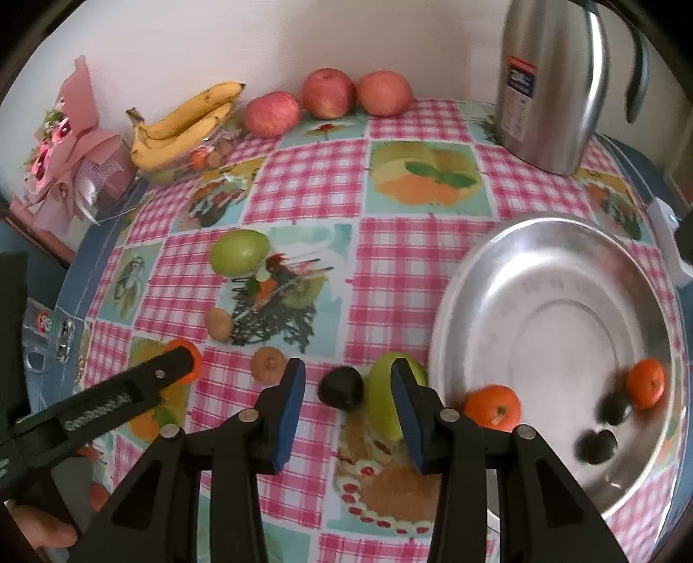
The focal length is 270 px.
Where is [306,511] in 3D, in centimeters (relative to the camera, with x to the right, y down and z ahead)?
(-2.7, 14.5, 13.6)

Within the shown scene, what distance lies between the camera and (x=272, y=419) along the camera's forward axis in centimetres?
7.6

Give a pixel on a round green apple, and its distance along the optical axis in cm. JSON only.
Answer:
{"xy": [239, 257], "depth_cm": 20.1}

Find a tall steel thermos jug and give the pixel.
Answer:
(550, 86)

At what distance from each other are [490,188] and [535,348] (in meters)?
0.15

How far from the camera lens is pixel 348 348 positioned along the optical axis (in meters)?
0.18

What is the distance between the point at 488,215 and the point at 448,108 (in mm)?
214

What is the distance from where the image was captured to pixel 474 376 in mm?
152

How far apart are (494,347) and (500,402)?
0.05 meters

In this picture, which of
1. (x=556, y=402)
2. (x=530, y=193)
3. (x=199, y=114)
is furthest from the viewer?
(x=199, y=114)

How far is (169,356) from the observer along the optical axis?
132 millimetres

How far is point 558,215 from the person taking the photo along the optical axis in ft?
0.49

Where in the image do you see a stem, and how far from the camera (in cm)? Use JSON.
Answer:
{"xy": [499, 416], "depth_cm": 11.6}

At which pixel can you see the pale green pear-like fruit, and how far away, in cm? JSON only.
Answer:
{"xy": [383, 400], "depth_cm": 13.2}

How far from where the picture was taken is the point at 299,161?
0.894ft

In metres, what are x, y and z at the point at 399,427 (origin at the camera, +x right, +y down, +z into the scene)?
(0.028, 0.067, 0.124)

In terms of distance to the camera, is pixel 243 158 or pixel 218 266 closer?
pixel 218 266

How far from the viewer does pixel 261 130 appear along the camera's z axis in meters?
0.30

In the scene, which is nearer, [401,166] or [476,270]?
[476,270]

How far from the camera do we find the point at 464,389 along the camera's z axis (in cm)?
14.8

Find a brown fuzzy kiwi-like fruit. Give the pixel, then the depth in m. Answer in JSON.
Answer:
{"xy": [268, 364], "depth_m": 0.163}

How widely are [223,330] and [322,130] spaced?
278 millimetres

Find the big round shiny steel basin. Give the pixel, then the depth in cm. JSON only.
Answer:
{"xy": [459, 277], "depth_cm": 15.0}
